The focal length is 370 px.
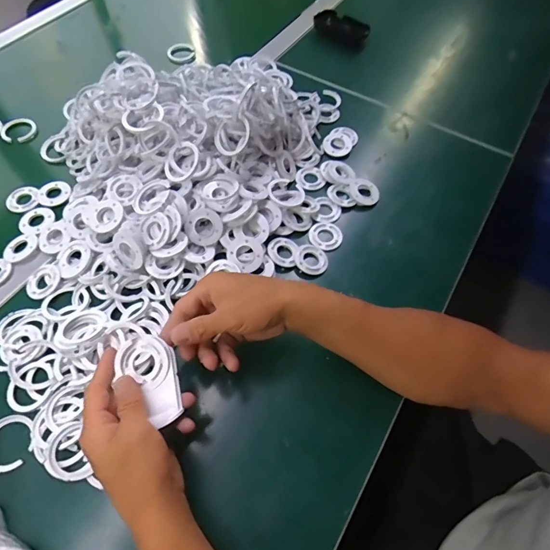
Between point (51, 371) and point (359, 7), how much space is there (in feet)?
4.052

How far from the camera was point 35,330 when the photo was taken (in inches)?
16.44

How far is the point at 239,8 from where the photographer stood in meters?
1.252

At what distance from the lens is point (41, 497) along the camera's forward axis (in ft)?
1.157

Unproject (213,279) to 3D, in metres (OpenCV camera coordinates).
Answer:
(-0.059, 0.005, 0.361)

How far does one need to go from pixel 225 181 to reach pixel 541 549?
1.532 feet

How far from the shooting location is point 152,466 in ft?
0.974

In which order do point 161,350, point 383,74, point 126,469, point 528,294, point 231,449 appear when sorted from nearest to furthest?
point 126,469 → point 161,350 → point 231,449 → point 383,74 → point 528,294

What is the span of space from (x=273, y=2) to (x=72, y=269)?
3.543 feet

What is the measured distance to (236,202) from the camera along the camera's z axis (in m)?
0.468

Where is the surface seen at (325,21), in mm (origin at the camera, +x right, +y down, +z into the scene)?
(99, -490, 735)

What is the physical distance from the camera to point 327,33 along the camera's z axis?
74.6cm

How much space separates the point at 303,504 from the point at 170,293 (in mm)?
265

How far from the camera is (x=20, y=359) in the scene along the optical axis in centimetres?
40.1

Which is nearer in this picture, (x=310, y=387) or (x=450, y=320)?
(x=450, y=320)

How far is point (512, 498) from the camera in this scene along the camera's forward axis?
412 millimetres

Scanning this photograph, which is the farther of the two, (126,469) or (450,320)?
(450,320)

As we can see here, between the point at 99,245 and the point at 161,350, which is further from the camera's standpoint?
the point at 99,245

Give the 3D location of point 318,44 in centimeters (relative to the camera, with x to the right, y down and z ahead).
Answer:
(8.9, -47.5, 77.9)

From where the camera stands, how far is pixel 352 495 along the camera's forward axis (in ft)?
1.174

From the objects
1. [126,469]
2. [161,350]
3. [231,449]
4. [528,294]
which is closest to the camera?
[126,469]

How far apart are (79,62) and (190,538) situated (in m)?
0.862

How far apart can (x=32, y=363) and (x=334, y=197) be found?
16.33 inches
